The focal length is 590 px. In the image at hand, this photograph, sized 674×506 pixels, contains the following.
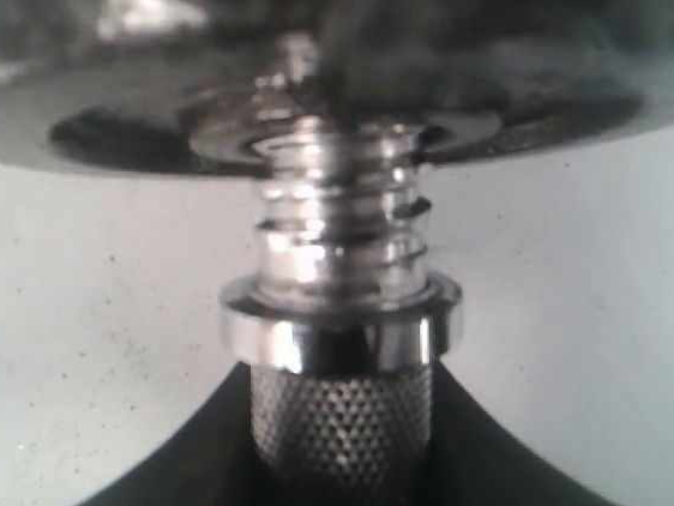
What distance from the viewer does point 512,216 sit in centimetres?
15.3

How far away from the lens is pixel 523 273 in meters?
0.155

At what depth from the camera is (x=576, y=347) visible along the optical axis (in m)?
0.161

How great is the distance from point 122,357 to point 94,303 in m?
0.014

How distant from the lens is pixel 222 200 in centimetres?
13.5

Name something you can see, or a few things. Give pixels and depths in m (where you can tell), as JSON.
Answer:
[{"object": "black disc", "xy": [308, 92]}, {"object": "knurled grip", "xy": [343, 423], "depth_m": 0.074}, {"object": "chrome collar", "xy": [338, 327]}]

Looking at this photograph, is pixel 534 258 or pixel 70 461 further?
pixel 534 258

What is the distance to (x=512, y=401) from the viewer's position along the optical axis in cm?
15.7

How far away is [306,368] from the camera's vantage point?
7.4 cm

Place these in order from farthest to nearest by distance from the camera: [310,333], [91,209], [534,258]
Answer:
[534,258]
[91,209]
[310,333]

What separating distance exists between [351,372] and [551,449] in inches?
4.34

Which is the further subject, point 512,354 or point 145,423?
point 512,354

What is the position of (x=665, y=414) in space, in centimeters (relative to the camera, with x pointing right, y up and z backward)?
(9.1, -4.5, -17.0)

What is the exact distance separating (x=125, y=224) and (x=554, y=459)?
12.5cm

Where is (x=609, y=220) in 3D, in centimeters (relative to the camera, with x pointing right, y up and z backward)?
(7.3, 0.9, -16.0)

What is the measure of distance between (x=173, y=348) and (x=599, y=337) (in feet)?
0.364

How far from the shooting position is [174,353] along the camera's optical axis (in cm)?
13.6

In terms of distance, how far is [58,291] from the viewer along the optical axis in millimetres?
128
